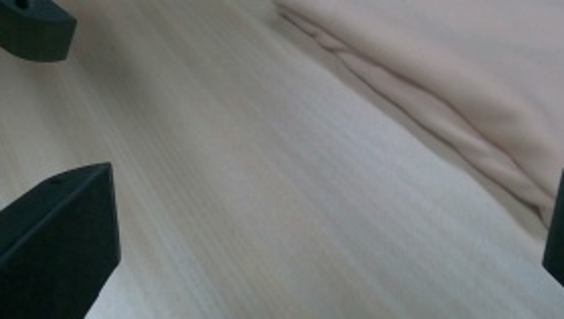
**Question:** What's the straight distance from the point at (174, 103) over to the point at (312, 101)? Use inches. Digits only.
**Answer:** 2.4

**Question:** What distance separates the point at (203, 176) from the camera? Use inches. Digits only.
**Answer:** 6.7

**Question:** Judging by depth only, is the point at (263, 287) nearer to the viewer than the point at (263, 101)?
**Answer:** yes

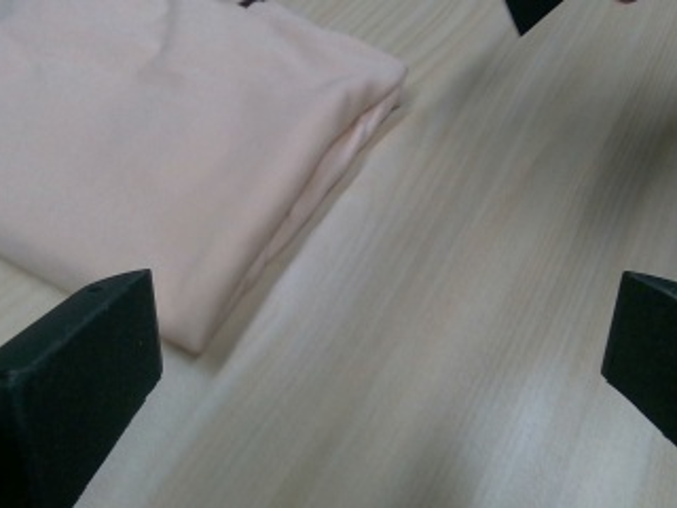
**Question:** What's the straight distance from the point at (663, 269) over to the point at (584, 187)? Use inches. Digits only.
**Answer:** 1.8

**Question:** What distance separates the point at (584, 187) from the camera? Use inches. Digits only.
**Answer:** 7.9

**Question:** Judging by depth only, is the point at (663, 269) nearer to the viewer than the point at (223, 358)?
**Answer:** no

